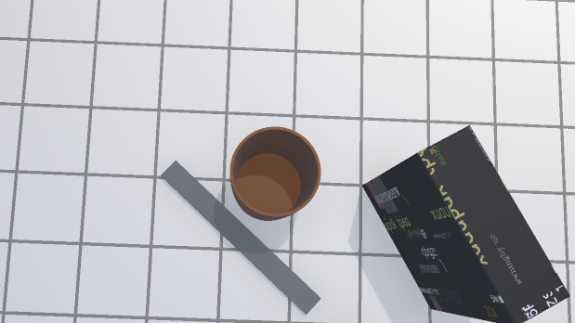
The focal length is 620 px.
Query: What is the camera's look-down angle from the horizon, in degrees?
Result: 79
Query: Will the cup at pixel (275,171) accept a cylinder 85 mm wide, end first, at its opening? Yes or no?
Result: no
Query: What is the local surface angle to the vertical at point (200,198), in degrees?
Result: 90
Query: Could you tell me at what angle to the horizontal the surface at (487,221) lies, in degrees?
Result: 0
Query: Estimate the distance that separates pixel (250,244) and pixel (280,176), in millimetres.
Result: 58
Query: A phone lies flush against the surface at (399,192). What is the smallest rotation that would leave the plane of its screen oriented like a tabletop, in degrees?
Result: 90
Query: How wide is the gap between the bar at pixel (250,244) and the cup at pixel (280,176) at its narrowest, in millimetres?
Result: 8
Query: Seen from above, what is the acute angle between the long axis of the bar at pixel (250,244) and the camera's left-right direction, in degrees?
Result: 43
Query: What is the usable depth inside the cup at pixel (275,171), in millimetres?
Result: 74
